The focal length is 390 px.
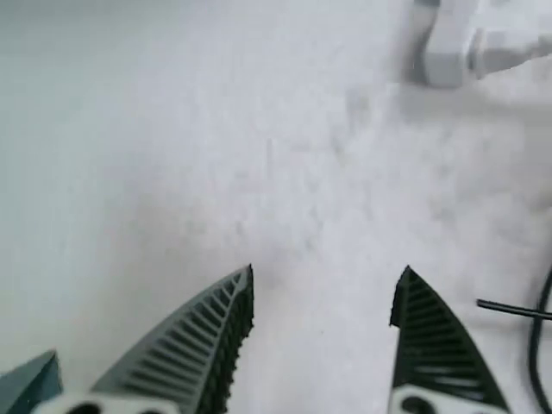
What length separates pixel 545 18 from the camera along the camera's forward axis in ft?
0.57

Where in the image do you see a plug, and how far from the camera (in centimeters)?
[457,47], 18.4 centimeters

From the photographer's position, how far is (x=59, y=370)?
0.22 metres

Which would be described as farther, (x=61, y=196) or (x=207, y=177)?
(x=61, y=196)

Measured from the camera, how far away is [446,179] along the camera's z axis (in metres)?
0.18

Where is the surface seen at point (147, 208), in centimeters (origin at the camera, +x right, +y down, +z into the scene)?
(-6.8, 0.3, 22.1)

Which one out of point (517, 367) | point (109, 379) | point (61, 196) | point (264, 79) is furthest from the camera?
point (61, 196)

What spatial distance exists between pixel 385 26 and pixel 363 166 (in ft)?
0.23

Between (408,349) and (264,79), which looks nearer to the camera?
(408,349)

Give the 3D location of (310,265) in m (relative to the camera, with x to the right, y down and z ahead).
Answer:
(0.021, 0.031, 0.193)

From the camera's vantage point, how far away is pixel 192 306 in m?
0.11

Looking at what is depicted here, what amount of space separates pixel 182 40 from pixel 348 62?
96mm

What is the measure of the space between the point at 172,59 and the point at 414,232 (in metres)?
0.16

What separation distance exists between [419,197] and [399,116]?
0.04m

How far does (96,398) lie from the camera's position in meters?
0.08

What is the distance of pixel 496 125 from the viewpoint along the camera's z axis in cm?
17.7

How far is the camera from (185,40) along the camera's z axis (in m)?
0.23

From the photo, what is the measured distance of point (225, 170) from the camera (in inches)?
8.30
